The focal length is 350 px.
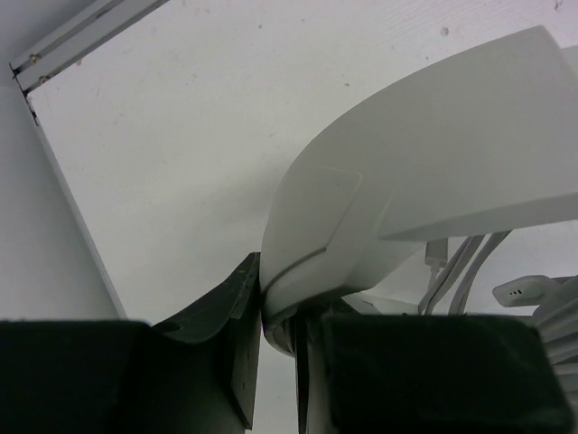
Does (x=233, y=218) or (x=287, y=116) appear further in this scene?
(x=233, y=218)

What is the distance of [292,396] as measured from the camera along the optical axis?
43.2cm

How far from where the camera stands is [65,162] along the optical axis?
45.3 cm

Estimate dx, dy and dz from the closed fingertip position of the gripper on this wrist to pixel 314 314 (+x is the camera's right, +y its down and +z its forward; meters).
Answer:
(0.011, 0.005, -0.067)

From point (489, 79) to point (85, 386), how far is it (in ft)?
0.272

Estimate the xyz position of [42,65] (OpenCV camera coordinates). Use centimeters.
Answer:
(-32.2, -20.2, 45.2)

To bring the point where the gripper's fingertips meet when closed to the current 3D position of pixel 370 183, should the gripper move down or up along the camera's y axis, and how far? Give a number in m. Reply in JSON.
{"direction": "up", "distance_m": 0.025}

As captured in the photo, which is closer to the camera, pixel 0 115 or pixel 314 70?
pixel 314 70

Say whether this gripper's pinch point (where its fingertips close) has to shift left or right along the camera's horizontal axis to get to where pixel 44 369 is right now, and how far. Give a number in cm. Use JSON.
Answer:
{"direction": "left", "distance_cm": 1.6}

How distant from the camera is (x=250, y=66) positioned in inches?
14.67

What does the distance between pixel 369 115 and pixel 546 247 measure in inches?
13.46

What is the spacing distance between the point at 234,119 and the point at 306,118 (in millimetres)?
81

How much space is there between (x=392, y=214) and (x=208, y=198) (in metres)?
0.362

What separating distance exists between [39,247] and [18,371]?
0.582 m

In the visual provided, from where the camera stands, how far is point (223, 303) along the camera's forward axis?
9.1 centimetres

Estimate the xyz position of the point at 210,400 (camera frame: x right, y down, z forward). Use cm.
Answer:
(-1.4, 3.1, 6.2)

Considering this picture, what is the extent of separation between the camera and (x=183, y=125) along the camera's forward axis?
40.3 cm

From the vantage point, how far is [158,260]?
0.445 meters

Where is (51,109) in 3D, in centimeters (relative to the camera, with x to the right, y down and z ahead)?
(-30.6, -14.3, 44.4)

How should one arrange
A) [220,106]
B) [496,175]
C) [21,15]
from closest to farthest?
[496,175] < [220,106] < [21,15]

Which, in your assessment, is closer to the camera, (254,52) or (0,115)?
(254,52)

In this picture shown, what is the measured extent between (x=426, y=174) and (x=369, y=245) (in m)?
0.018

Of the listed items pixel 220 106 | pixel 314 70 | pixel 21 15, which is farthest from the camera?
pixel 21 15

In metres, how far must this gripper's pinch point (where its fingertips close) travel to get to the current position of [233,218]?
0.267

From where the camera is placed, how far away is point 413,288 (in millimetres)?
370

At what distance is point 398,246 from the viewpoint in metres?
0.072

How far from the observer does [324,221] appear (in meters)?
0.083
